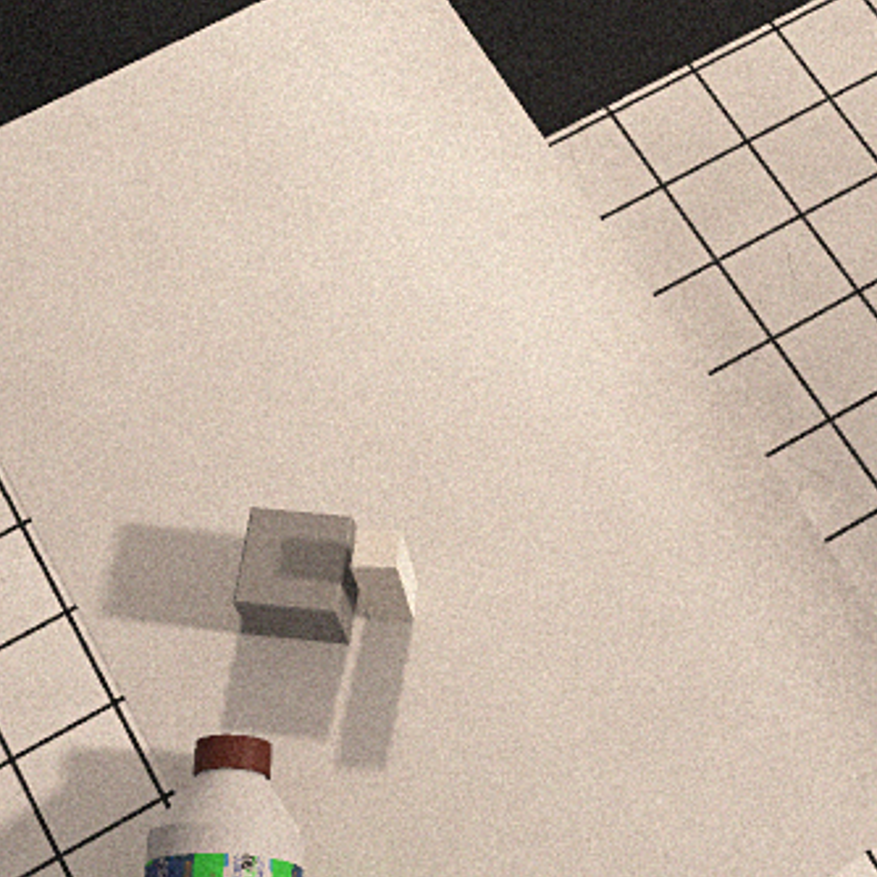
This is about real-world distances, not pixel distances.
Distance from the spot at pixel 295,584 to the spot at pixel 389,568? 2 inches
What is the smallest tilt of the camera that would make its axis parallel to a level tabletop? 65°
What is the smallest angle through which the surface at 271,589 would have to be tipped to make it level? 1°
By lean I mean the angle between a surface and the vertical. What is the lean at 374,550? 90°
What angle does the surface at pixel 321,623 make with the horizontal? 89°
